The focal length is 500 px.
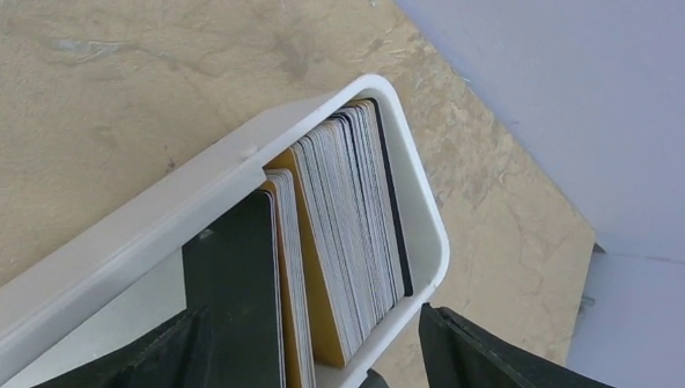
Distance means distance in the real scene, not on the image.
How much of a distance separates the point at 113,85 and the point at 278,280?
0.10m

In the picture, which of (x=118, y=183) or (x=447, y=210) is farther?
(x=447, y=210)

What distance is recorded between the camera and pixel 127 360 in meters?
0.09

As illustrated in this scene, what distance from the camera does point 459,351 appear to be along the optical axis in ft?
0.36

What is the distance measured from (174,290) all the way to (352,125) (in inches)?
3.75

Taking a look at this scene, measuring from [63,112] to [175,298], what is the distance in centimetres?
8.0

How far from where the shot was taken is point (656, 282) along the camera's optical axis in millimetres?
524

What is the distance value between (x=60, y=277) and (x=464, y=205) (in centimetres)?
26.4

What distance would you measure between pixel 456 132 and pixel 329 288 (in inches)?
7.59

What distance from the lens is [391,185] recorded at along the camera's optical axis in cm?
20.2

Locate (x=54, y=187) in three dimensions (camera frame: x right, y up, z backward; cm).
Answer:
(-10.0, 0.2, -16.9)

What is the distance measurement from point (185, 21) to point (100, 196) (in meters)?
0.08

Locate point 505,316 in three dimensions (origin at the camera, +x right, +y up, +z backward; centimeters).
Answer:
(12.8, -9.7, -39.8)

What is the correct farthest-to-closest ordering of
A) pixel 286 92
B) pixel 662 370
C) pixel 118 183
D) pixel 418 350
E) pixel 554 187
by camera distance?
pixel 662 370 > pixel 554 187 > pixel 418 350 > pixel 286 92 > pixel 118 183

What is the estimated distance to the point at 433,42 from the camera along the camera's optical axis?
313mm

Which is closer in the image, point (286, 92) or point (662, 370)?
point (286, 92)

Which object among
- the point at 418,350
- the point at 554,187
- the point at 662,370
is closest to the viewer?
the point at 418,350

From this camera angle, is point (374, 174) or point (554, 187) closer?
point (374, 174)

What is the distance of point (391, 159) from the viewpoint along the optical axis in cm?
20.4

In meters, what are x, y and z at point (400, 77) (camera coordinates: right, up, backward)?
(0.034, 0.068, -0.293)

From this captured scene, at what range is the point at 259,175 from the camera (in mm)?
152

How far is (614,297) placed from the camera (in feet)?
1.78

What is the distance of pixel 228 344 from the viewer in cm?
17.8
